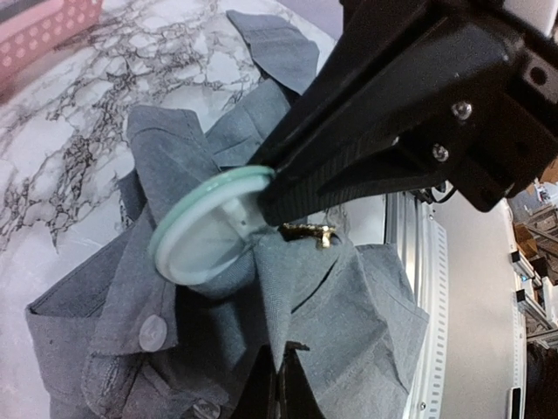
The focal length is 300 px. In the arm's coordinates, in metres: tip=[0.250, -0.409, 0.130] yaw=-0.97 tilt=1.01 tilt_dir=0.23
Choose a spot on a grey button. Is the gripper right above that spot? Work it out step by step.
Grey button: pixel (153, 327)
Where the gripper would land: (211, 352)
Gap right in the picture ≈ -0.039 m
Gap up in the picture ≈ 0.009 m
Picture right, in the arm's axes = (cos(yaw), sin(yaw)) = (cos(-0.97), sin(-0.97)) = (0.565, -0.825)
Picture up, in the arm's axes = (-sin(yaw), cos(yaw)) = (0.825, 0.565)
Move = gap right × picture right + gap up × picture up = -0.039 × (0.565, -0.825) + 0.009 × (0.825, 0.565) = (-0.015, 0.037) m
New position = tip + move = (0.250, -0.409) + (-0.015, 0.037) = (0.235, -0.372) m
Distance to move = √((-0.015)² + 0.037²) = 0.040 m
Lined up (within 0.02 m)? 0.040 ≥ 0.02, so no
